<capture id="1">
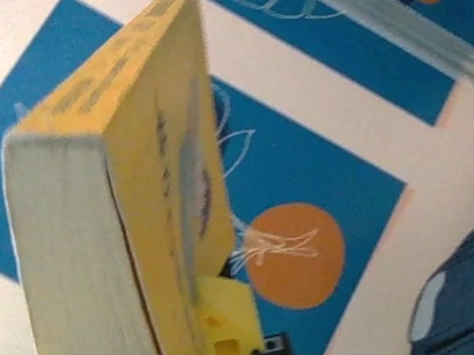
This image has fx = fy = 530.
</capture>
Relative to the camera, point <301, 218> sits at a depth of 81.1 centimeters.
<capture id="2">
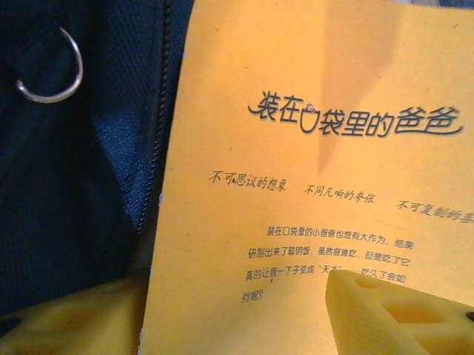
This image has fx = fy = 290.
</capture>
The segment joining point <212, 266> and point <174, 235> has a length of 1.9 centimeters.
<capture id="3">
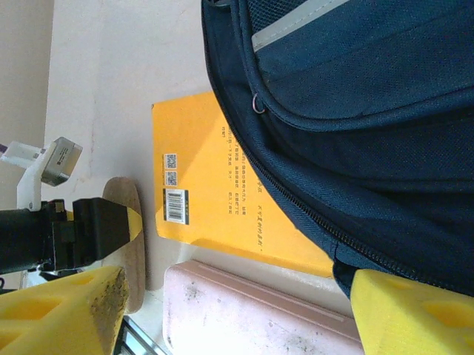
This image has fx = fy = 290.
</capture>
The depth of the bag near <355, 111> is 12.4 centimeters.
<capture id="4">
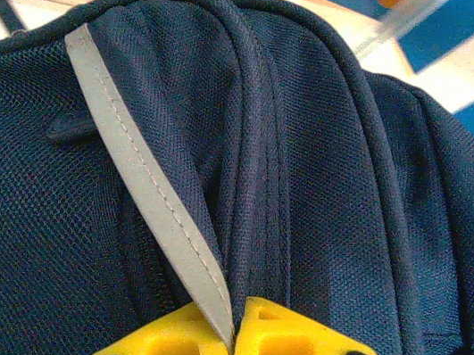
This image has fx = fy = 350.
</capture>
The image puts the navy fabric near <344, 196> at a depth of 10.2 centimeters.
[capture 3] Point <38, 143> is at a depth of 60.6 centimeters.
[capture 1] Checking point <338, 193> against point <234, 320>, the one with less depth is point <234, 320>.
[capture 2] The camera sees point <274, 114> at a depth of 9.8 centimeters.
